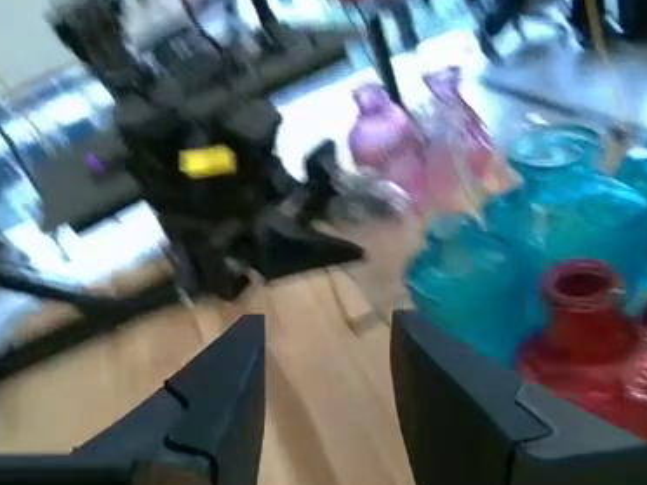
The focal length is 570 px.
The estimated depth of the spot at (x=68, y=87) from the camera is 312cm.
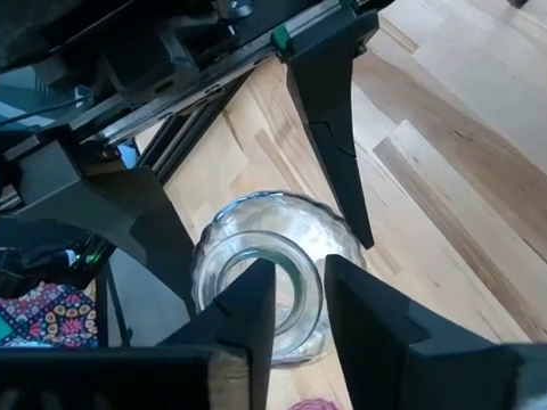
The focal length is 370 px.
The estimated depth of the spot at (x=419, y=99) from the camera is 36cm.
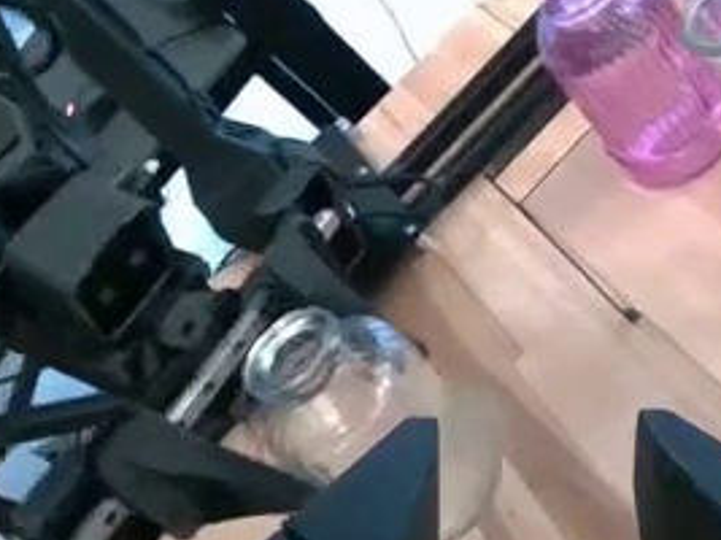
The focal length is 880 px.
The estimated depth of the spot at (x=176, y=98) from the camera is 63cm.
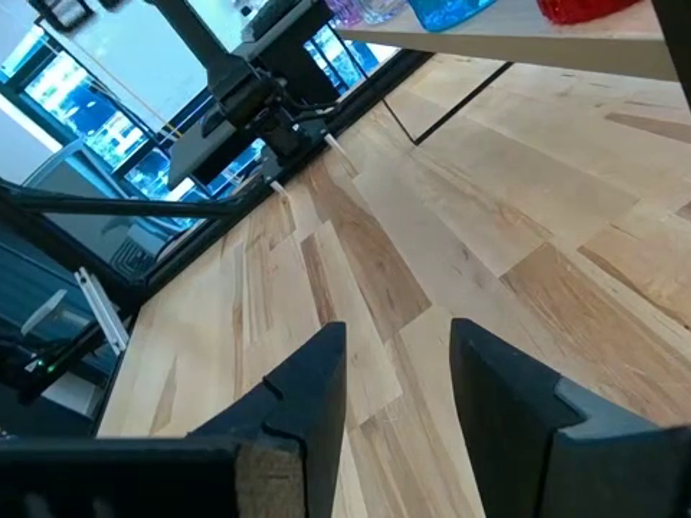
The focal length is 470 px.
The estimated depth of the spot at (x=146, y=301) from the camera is 78cm.
